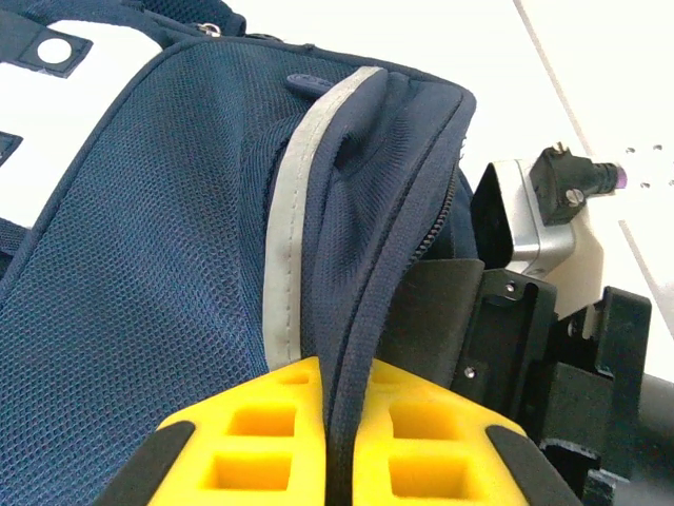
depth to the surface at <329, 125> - 5 inches
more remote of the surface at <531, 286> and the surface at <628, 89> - the surface at <628, 89>
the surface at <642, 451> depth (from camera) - 4 inches
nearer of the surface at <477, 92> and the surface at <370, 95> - the surface at <370, 95>
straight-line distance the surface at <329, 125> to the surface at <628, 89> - 21 inches
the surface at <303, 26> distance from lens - 15 inches
